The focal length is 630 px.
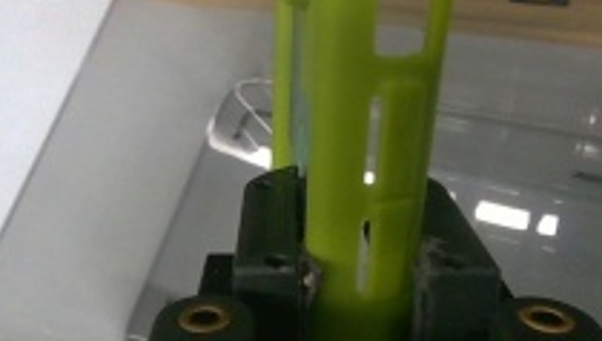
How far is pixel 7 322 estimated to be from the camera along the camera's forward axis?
23.4cm

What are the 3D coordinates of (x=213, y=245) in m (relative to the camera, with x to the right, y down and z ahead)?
(-0.044, 0.038, 0.314)

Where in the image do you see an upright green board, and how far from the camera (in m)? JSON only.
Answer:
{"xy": [374, 61], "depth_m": 0.071}

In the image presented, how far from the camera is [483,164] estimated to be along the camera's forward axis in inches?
11.20

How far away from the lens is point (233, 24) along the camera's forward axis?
308 mm

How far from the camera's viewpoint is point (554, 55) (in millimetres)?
293

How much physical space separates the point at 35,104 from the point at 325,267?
366 millimetres

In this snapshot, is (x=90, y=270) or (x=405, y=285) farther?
(x=90, y=270)

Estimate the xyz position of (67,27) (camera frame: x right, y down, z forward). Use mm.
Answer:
(-157, -96, 415)

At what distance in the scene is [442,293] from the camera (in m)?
0.075

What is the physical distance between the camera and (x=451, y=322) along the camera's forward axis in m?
0.076

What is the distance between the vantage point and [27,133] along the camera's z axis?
1.283 ft

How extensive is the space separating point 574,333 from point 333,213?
3.0 centimetres

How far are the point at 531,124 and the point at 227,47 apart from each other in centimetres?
15.8

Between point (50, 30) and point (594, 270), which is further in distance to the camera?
point (50, 30)

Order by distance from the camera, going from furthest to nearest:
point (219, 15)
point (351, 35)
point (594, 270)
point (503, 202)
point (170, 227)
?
point (170, 227)
point (219, 15)
point (503, 202)
point (594, 270)
point (351, 35)

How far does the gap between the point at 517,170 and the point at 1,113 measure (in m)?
0.323

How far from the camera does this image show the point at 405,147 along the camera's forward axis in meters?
0.075
